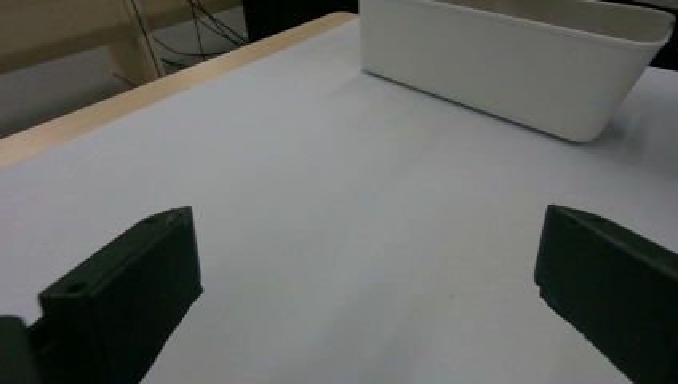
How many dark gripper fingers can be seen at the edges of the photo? There are two dark gripper fingers.
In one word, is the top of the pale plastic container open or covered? Open
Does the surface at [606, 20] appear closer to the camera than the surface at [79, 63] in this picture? Yes
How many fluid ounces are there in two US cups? 16 fluid ounces
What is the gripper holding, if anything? Nothing at all
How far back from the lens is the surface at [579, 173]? 11.7 inches
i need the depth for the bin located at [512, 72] 12.4 inches
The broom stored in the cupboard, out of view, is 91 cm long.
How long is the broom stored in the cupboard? The broom is 91 cm long.
